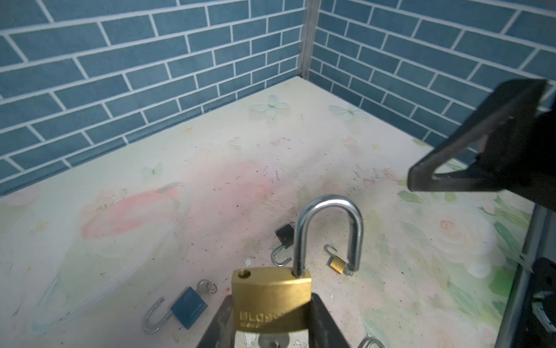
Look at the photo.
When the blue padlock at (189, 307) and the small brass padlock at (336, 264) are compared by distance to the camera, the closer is the blue padlock.
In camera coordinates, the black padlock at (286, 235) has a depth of 34 cm.
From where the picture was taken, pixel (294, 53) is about 70 cm away.
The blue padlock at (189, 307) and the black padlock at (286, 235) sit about 17 cm from each other.
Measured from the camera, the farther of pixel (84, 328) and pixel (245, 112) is pixel (245, 112).
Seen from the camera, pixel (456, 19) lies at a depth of 42 cm.
